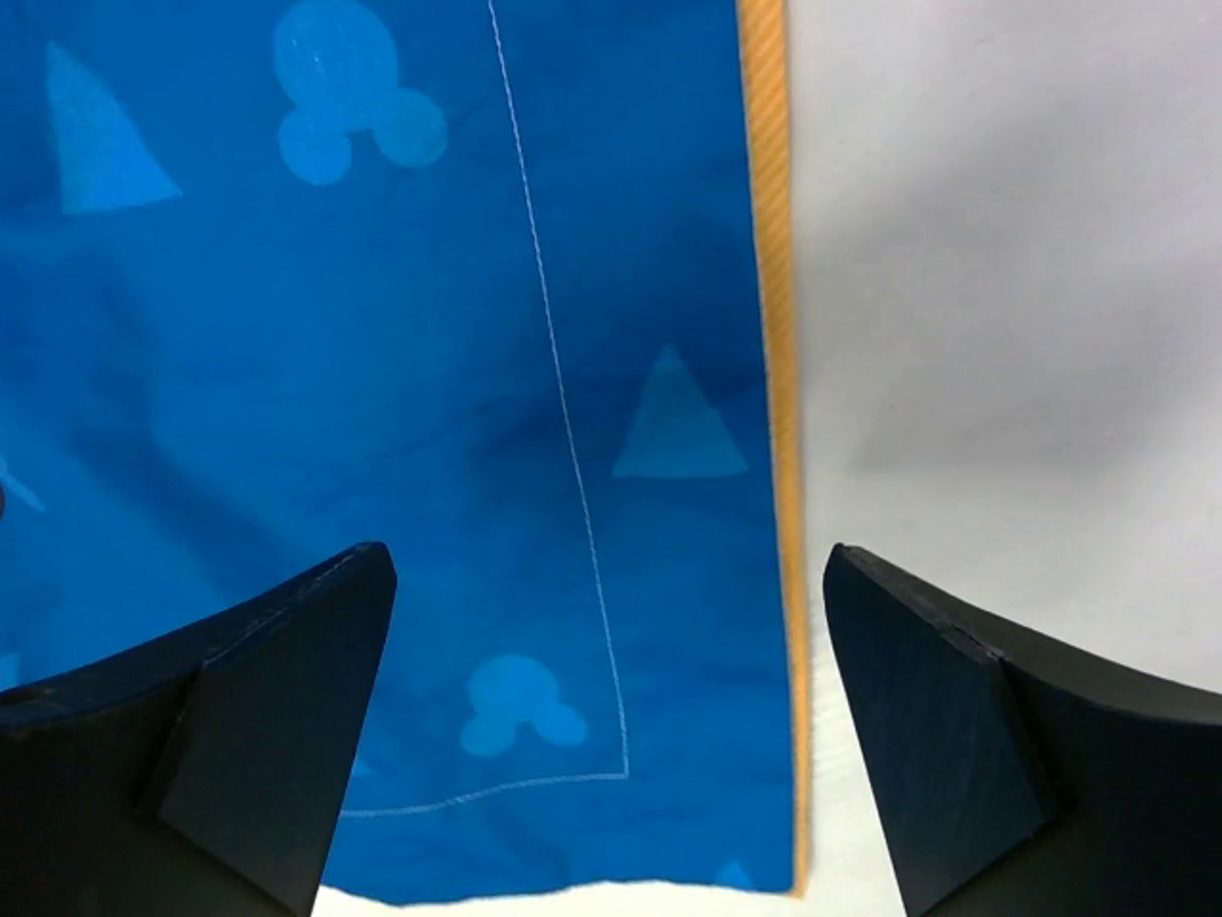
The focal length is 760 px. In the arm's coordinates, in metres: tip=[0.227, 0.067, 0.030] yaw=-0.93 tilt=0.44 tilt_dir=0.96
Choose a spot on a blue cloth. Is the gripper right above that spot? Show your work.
Blue cloth: at (392, 272)
Going straight down, the gripper lands at: (624, 493)
Offset right in the image ≈ -0.050 m
Offset up in the image ≈ 0.050 m
Image right, in the arm's axes = (cos(yaw), sin(yaw)) = (cos(-0.93), sin(-0.93)) = (0.598, -0.802)
Image up, in the arm's axes = (-sin(yaw), cos(yaw)) = (0.802, 0.598)
Move = offset right × image right + offset up × image up = -0.050 × (0.598, -0.802) + 0.050 × (0.802, 0.598) = (0.010, 0.070) m
New position = tip + move = (0.227, 0.067) + (0.010, 0.070) = (0.237, 0.137) m
Distance to move = √(0.010² + 0.070²) = 0.071 m
Lined up (within 0.02 m)? 0.071 ≥ 0.02, so no
